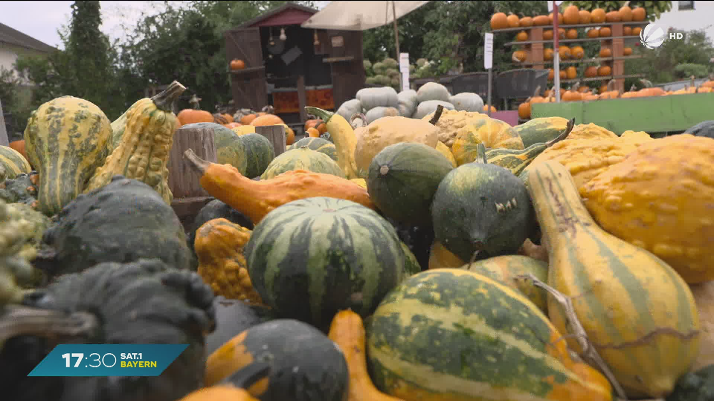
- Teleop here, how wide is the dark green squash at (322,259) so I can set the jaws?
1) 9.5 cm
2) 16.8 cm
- 1
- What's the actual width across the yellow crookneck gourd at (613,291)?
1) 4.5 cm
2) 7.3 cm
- 2
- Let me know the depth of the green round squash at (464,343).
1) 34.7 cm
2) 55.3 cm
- 1
